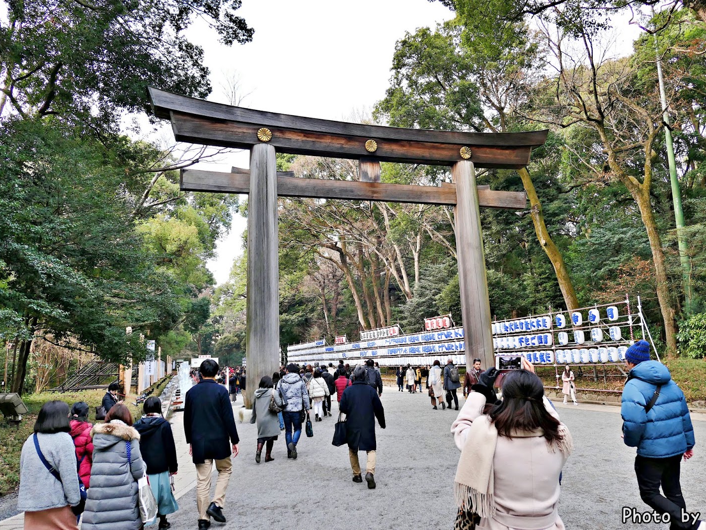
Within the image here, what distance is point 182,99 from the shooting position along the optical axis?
26.5 feet

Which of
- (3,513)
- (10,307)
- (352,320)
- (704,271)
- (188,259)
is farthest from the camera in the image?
(352,320)

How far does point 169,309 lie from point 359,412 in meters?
12.1

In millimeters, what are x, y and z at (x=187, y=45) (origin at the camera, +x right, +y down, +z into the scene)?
(-4186, -5547, 11806)

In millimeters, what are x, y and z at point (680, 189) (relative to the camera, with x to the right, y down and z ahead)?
(14189, -3282, 19459)

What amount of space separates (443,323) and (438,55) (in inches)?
464

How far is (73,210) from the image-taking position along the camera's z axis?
1038 centimetres

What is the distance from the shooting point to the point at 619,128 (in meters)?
19.2

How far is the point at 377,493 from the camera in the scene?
5.02 metres

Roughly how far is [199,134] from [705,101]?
21.1 m

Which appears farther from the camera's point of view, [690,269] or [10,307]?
[690,269]

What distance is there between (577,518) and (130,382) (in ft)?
85.0

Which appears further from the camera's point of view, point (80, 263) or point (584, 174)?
point (584, 174)

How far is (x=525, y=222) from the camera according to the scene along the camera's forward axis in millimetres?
22629

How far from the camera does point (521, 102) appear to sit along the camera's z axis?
19.5 metres

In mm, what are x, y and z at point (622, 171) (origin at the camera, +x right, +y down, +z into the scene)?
(9363, -3231, 15652)

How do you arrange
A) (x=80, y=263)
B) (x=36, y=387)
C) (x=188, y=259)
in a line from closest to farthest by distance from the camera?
(x=80, y=263) → (x=36, y=387) → (x=188, y=259)

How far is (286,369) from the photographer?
8.39m

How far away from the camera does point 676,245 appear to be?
61.3ft

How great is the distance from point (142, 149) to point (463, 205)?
12472 mm

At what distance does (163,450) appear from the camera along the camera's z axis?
14.1 ft

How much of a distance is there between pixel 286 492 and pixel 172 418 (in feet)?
38.4

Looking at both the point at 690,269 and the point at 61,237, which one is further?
the point at 690,269
